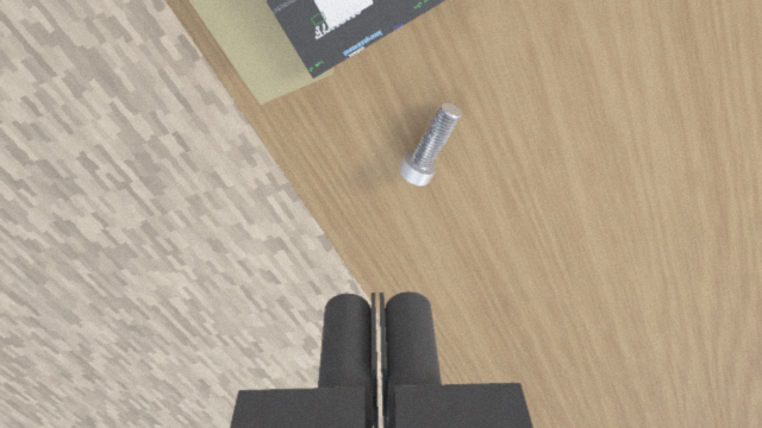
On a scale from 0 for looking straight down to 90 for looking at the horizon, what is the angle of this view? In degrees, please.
40°
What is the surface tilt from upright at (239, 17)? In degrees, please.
90°
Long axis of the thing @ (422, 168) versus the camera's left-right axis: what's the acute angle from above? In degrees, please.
67°
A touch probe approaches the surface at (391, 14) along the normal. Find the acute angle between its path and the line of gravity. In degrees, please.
20°
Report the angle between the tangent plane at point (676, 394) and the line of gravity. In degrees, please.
90°
